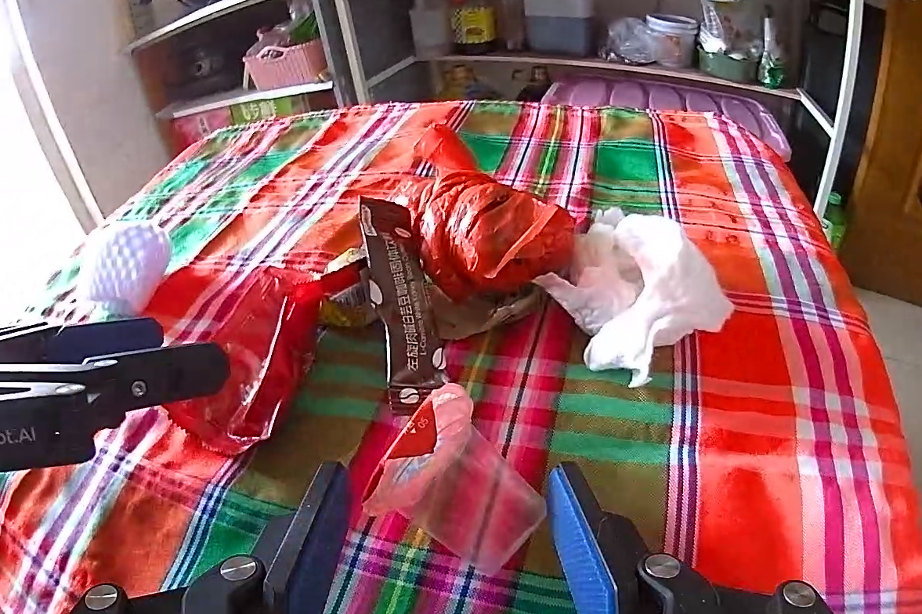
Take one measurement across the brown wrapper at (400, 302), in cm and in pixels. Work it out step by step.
True span: about 2.1 cm
Edge pixels: (374, 307), (427, 298)
Span in the image = sqrt((427 - 374)^2 + (307 - 298)^2) = 54 px
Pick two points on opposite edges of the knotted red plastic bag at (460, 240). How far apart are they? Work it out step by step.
True span: about 4.7 cm
Edge pixels: (430, 277), (506, 186)
Span in the image = sqrt((506 - 430)^2 + (277 - 186)^2) = 119 px
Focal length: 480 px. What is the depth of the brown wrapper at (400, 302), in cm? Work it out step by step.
Depth = focal length * true span / span in the image = 480 * 2.1 / 54 = 18.7 cm
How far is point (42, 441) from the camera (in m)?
0.089
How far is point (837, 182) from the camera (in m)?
0.777
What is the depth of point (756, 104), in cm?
87.2
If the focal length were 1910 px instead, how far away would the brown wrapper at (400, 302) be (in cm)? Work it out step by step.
Depth = focal length * true span / span in the image = 1910 * 2.1 / 54 = 74.3 cm
